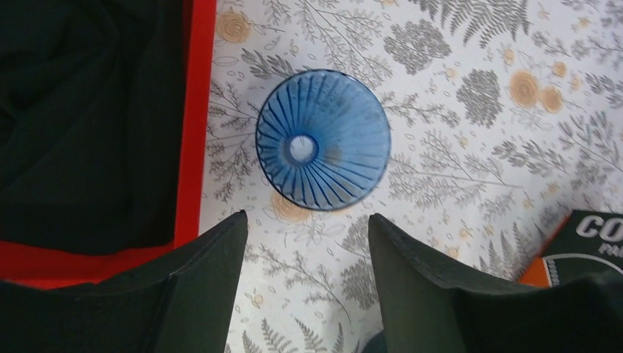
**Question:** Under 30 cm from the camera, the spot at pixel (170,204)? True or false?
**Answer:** True.

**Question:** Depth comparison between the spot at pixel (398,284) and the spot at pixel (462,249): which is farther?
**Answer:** The spot at pixel (462,249).

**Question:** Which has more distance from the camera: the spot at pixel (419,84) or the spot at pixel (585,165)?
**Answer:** The spot at pixel (585,165).

